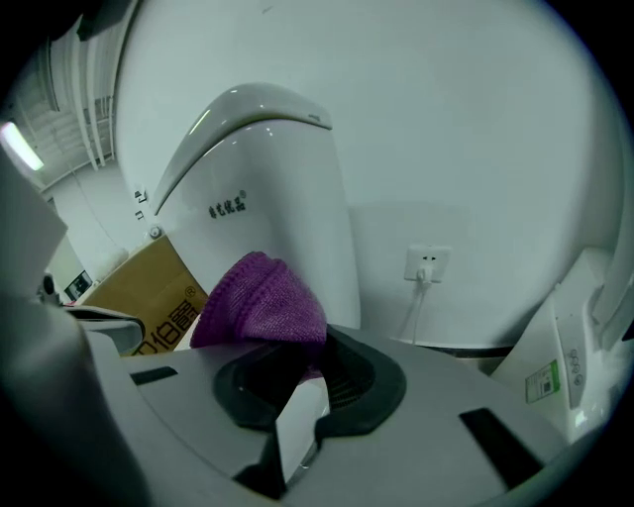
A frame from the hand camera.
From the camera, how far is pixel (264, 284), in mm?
86 mm.

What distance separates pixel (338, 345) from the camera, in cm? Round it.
8 cm.

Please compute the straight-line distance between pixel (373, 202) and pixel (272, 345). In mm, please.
256 mm.

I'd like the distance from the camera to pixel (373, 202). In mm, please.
249 mm.

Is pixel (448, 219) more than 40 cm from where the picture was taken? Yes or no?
No.

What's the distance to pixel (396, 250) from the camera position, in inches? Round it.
11 in.

